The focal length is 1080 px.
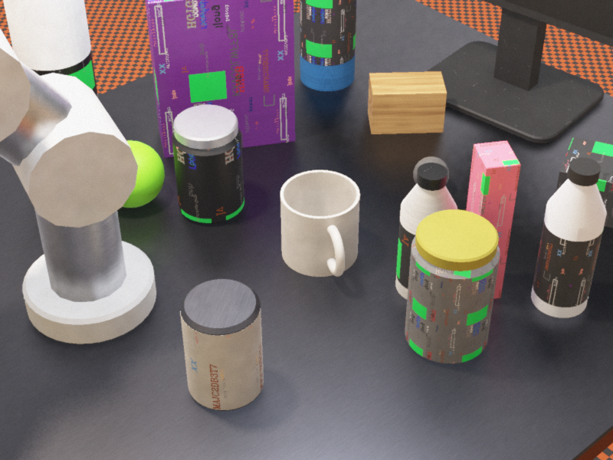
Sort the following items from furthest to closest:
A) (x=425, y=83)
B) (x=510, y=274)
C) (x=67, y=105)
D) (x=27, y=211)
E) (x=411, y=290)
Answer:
1. (x=425, y=83)
2. (x=27, y=211)
3. (x=510, y=274)
4. (x=411, y=290)
5. (x=67, y=105)

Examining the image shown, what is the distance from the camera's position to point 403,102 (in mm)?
1368

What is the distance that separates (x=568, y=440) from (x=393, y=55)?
0.72m

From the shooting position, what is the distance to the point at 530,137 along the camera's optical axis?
1.38 m

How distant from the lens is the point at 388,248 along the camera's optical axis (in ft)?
4.00

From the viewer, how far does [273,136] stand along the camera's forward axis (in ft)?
4.50

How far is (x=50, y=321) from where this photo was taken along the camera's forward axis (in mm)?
1087

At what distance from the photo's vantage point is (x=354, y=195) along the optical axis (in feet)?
3.87

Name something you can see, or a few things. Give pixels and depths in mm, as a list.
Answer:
- monitor (519, 71): 1452 mm
- jar (451, 286): 1008 mm

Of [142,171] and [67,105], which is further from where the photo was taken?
[142,171]

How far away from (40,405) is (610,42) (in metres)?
0.80

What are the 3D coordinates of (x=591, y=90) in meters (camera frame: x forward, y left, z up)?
(1.460, -0.386, 0.190)

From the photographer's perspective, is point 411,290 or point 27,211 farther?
point 27,211

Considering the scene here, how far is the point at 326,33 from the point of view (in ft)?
4.67

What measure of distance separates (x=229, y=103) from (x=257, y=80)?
4.5 cm

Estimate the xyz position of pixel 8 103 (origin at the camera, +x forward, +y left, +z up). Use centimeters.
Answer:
(90.9, 25.2, 10.6)

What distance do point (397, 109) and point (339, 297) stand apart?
0.32 m

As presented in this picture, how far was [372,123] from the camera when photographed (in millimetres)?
1387
